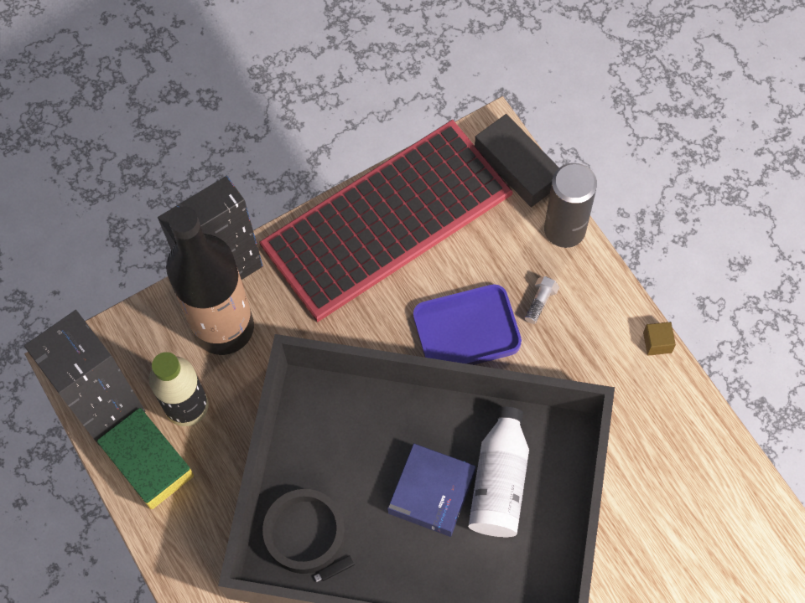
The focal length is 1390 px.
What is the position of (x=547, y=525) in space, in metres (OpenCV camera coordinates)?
(0.168, 0.260, 1.606)

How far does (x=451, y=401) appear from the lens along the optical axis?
166.7cm

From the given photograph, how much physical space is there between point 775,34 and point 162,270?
1.333 metres

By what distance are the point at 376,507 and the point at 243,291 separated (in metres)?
0.296

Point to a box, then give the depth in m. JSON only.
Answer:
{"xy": [432, 490], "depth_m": 1.596}

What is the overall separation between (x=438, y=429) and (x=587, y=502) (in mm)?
195

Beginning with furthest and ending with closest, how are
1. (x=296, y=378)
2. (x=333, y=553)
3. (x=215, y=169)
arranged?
1. (x=215, y=169)
2. (x=296, y=378)
3. (x=333, y=553)

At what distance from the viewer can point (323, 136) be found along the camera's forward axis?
109.34 inches

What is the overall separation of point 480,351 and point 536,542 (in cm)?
24.3

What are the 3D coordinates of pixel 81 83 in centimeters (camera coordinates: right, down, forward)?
(-65.6, -44.7, 283.6)

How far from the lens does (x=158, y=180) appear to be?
2.746 meters

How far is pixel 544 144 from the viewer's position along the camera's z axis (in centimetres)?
276.0

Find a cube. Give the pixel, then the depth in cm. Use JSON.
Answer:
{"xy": [659, 338], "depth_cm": 166.3}

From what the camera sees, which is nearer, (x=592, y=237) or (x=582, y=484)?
(x=582, y=484)

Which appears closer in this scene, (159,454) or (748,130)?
(159,454)

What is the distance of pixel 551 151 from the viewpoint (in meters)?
2.754

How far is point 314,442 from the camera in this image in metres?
1.650

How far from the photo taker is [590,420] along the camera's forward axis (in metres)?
1.654

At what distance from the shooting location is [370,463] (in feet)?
5.377
